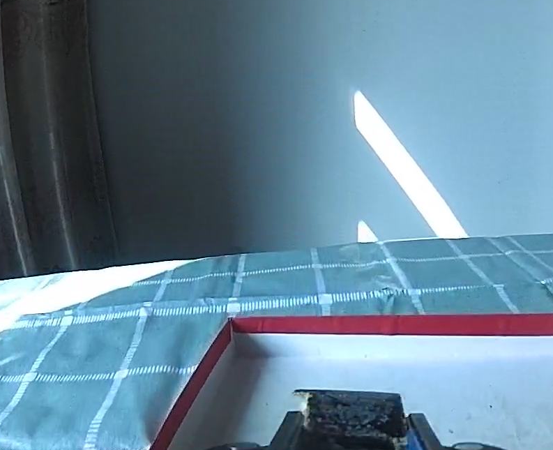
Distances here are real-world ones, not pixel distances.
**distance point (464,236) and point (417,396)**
Looks like 873 mm.

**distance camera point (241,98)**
Roughly 1200 mm from the viewpoint.

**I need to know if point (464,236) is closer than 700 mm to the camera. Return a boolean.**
False

